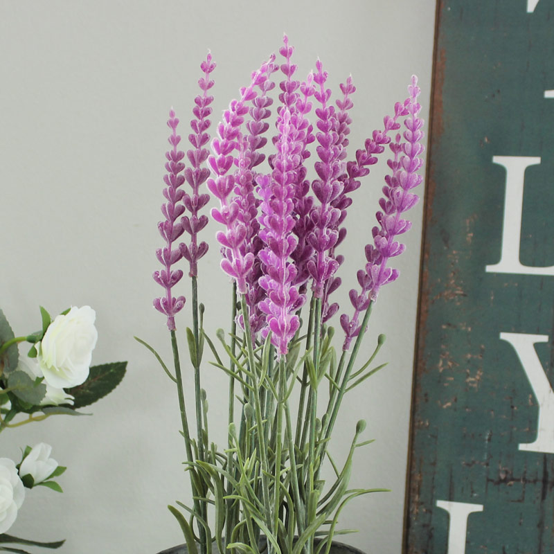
[request] What's the depth to the green stem @ (231, 419)?
[reply] Its depth is about 38.4 centimeters.
[request] how far away is the white rose @ (68, 347) from the camera in this shot
[reply] Roughly 40.3 centimeters.
[request] How far would I have to move to get from the white rose @ (68, 347) to the green stem @ (231, 419) in a straight line?
[reply] Somewhere around 8.9 centimeters.
[request] What depth would a depth sensor at the camera report for the green rose leaf @ (98, 383)?
[reply] About 44.5 centimeters from the camera.
[request] Work out how far the point at (390, 13) is from the camera's viewpoint.
[reply] I'd say 45.6 centimeters.
